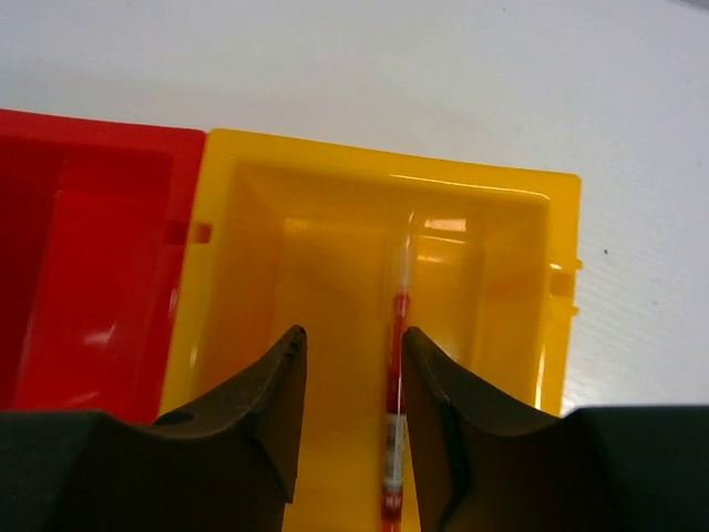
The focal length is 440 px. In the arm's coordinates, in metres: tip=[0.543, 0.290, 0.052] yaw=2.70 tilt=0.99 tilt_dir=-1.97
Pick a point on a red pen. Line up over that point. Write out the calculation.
Red pen: pixel (394, 410)
Where the gripper would land: (362, 336)
Gap right in the image ≈ 0.014 m
Gap up in the image ≈ -0.033 m
Image right, in the arm's axes = (cos(yaw), sin(yaw)) = (cos(2.70), sin(2.70)) = (-0.904, 0.427)
Image up, in the arm's axes = (-sin(yaw), cos(yaw)) = (-0.427, -0.904)
Move = gap right × image right + gap up × image up = 0.014 × (-0.904, 0.427) + (-0.033) × (-0.427, -0.904) = (0.001, 0.036) m
Target = tip + move = (0.543, 0.290) + (0.001, 0.036) = (0.544, 0.326) m
Distance to move = √(0.001² + 0.036²) = 0.036 m
Lined up already (within 0.02 m)? 0.036 ≥ 0.02, so no
